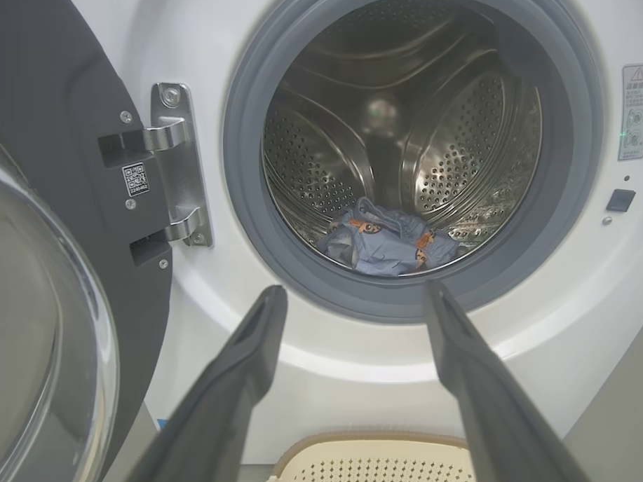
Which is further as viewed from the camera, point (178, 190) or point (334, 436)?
point (334, 436)

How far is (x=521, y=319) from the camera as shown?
35.2cm

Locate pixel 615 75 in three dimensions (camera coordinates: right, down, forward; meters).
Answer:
(0.220, -0.125, 0.220)

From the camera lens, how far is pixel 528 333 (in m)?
0.354

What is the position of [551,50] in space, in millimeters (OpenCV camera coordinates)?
(162, -136, 214)

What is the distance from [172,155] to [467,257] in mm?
318

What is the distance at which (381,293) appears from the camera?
375 millimetres

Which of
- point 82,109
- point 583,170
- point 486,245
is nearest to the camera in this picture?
point 82,109

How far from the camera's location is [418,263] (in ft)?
1.399

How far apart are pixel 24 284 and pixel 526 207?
39.0 cm

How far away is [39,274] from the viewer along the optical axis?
19.4 centimetres

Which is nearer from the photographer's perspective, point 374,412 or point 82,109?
point 82,109

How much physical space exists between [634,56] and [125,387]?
1.513 ft

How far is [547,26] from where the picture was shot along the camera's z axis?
0.206 metres

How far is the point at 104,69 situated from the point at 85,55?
12mm

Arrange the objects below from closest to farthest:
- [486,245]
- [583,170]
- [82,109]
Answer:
[82,109] → [583,170] → [486,245]

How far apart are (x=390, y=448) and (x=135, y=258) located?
359 millimetres

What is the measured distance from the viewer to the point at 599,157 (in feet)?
0.829

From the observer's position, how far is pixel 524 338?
0.356 meters

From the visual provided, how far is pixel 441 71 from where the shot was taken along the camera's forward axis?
47.1 centimetres

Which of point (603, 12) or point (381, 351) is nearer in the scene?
point (603, 12)

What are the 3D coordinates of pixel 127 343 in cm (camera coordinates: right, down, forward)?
(-14.2, 7.6, 26.8)

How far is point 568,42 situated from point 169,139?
11.44 inches
